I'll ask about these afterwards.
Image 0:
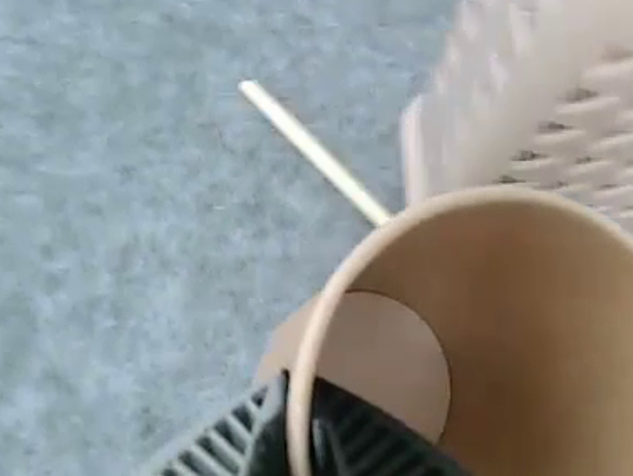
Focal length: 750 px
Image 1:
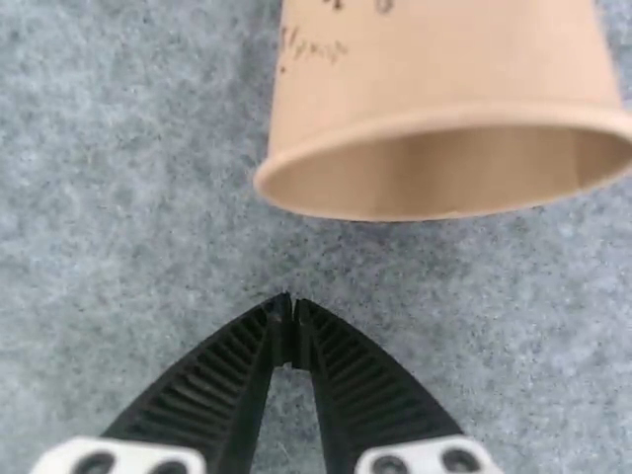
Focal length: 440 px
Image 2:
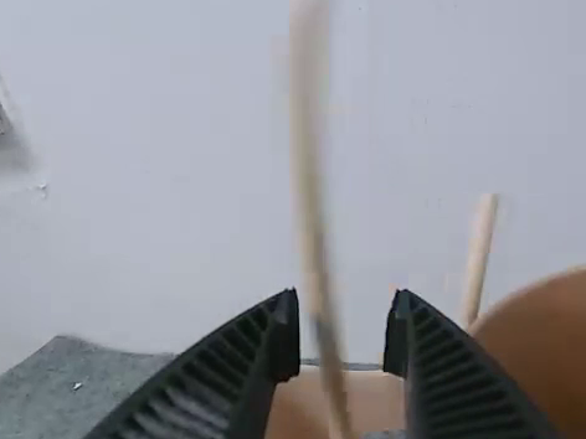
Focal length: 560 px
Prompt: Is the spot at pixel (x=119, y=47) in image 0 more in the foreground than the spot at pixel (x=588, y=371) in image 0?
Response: No

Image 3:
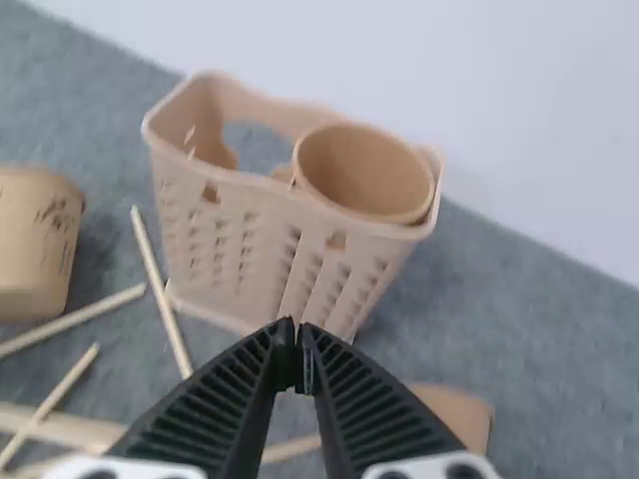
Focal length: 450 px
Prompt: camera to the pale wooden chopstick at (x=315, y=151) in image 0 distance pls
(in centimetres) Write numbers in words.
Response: Twenty-eight centimetres

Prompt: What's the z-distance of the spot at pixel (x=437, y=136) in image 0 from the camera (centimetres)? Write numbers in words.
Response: Twenty-five centimetres

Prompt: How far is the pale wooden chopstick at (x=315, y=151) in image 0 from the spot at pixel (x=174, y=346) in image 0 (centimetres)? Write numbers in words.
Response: Nine centimetres

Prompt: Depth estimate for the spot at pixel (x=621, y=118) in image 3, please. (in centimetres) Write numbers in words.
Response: Thirty-five centimetres

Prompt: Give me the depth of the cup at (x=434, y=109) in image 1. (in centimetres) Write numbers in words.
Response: Six centimetres

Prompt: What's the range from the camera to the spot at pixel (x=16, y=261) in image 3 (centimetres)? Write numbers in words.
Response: Twenty-eight centimetres

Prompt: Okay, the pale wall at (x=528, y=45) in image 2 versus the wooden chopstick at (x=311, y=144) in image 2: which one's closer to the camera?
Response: The pale wall

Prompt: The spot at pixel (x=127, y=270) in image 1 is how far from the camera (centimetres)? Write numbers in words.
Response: Twelve centimetres

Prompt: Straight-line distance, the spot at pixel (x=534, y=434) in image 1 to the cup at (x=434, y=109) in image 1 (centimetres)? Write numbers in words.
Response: Twelve centimetres

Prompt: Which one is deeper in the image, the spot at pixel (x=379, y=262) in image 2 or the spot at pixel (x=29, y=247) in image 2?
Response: The spot at pixel (x=29, y=247) in image 2

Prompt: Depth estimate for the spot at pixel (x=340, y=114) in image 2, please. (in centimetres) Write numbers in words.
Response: Thirty-six centimetres

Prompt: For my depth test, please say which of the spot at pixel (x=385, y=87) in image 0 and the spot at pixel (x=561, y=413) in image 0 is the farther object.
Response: The spot at pixel (x=385, y=87) in image 0

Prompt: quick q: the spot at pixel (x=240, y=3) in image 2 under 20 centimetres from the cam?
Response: No

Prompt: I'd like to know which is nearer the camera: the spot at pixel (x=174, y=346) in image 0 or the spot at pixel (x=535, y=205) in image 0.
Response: The spot at pixel (x=535, y=205) in image 0

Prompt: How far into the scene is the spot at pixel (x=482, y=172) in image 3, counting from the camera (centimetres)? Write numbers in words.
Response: Forty-three centimetres

